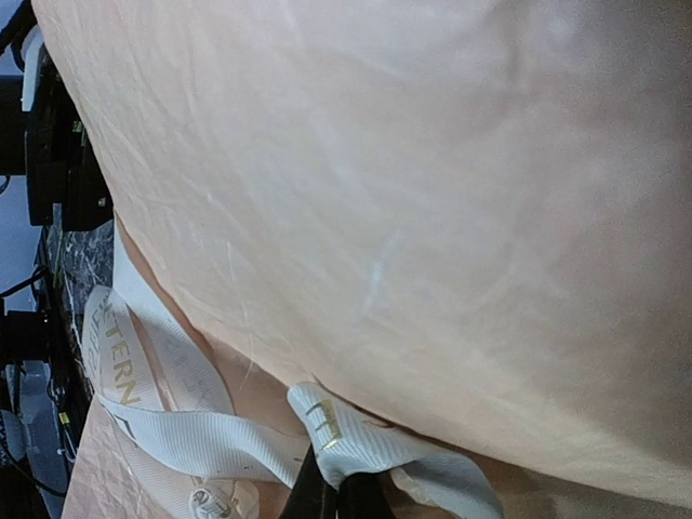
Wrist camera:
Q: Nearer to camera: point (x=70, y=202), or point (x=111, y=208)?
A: point (x=70, y=202)
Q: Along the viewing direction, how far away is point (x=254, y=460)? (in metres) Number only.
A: 0.10
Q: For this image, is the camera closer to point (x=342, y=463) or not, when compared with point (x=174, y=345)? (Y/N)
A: Y
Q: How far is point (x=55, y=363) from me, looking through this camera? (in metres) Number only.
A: 0.35
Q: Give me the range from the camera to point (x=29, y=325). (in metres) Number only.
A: 0.34
